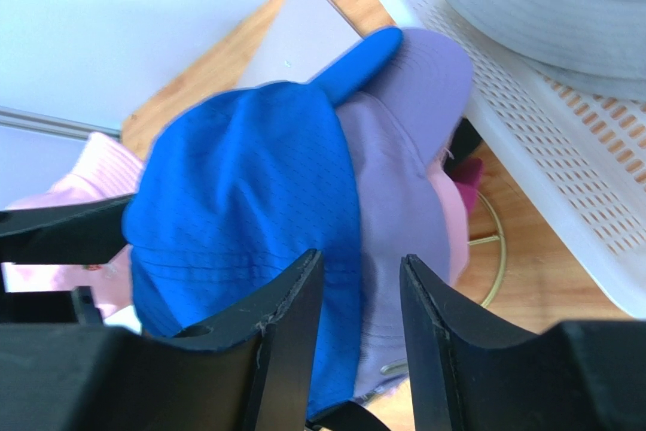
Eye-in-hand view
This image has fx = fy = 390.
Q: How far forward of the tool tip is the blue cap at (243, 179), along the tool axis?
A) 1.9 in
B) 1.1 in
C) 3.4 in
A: B) 1.1 in
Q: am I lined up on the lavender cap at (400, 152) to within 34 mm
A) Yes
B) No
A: A) Yes
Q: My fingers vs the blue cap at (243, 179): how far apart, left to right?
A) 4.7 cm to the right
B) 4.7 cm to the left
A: B) 4.7 cm to the left
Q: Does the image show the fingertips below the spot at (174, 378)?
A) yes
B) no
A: B) no
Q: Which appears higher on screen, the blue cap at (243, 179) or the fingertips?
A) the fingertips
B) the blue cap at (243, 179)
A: B) the blue cap at (243, 179)
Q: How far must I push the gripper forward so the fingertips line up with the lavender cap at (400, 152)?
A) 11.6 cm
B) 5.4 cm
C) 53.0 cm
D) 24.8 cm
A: B) 5.4 cm
